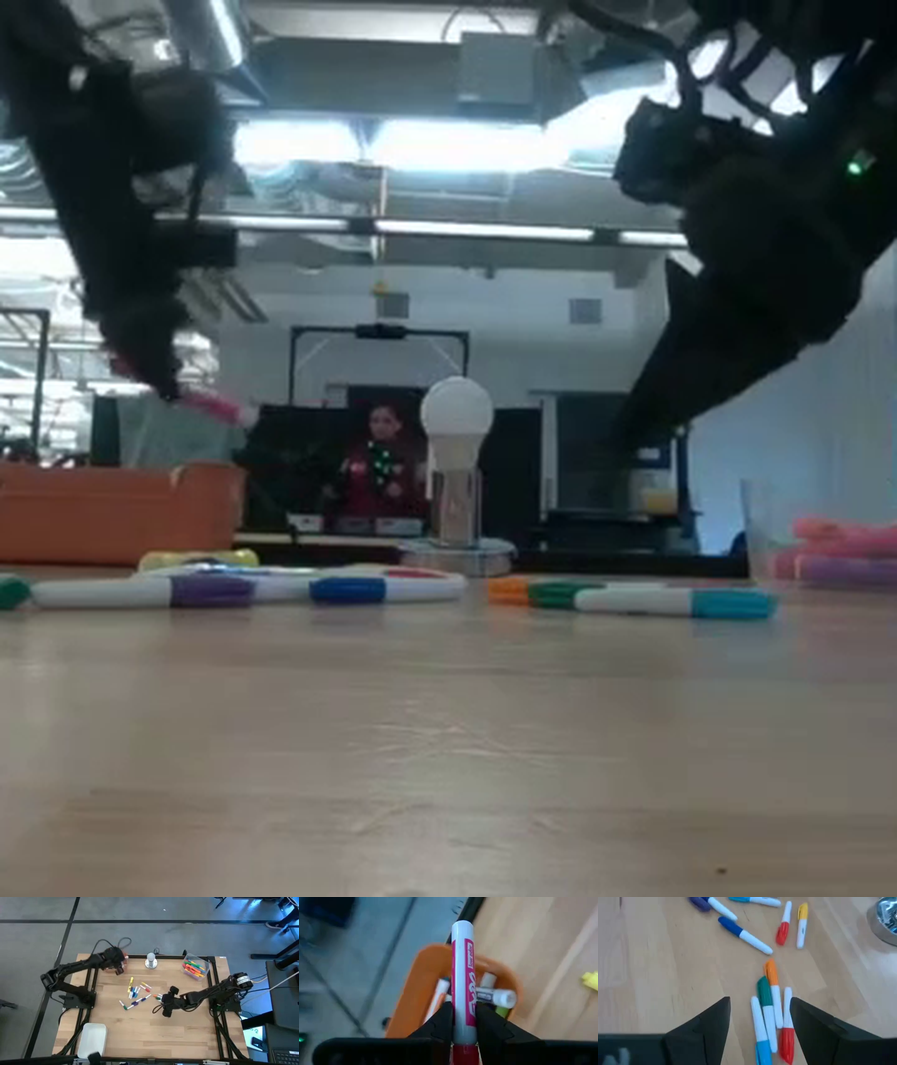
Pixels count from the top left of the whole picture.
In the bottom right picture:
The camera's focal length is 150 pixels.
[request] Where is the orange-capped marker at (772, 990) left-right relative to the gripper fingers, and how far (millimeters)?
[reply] Close to 22 mm to the right.
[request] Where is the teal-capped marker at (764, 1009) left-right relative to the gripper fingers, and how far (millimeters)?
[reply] Close to 10 mm to the right.
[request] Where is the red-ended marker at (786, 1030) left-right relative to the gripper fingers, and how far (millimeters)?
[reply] Close to 35 mm to the right.
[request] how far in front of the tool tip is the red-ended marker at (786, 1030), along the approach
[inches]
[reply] 1.8 in along the approach axis.
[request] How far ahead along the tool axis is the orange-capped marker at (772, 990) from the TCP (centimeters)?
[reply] Around 7.4 cm forward.
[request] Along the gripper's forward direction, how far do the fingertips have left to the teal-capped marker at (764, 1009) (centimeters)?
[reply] Roughly 5.8 cm.
